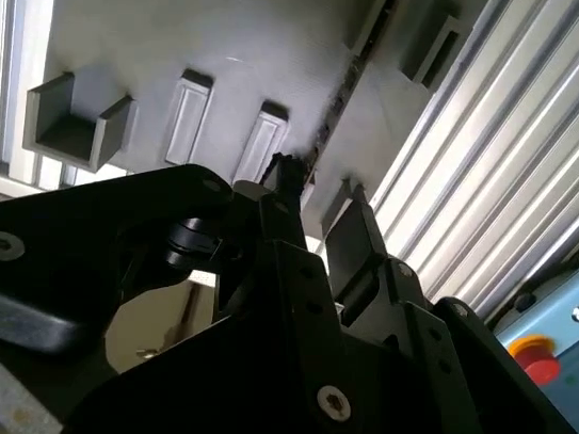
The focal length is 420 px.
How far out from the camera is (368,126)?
255 millimetres

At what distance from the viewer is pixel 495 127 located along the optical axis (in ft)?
0.86

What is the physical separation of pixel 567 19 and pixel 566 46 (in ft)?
0.05

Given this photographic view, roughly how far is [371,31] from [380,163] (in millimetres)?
83

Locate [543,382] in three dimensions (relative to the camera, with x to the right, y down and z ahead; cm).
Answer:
(18.3, 11.9, 29.5)

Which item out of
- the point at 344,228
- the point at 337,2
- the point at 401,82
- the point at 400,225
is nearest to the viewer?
the point at 344,228

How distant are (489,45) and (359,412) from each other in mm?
239

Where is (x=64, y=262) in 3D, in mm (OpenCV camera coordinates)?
(-37, 8, 70)

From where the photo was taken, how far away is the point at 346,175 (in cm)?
27.1

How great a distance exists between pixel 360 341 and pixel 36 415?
0.189 feet

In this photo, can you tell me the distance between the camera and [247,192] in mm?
124

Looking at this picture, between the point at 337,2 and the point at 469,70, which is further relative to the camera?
the point at 469,70

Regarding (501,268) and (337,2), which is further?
(501,268)

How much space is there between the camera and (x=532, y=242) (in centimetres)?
30.6

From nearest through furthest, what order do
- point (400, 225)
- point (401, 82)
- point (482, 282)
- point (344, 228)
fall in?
1. point (344, 228)
2. point (401, 82)
3. point (400, 225)
4. point (482, 282)

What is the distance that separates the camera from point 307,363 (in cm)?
6.6

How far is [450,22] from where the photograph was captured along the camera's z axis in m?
0.20

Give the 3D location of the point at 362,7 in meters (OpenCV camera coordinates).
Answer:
(0.039, -0.111, 0.221)

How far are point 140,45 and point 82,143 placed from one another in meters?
0.06

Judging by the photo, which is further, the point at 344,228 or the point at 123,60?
the point at 123,60

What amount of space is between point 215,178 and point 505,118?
0.722 feet

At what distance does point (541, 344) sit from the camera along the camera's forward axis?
0.30 metres

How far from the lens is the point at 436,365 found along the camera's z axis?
0.08 m
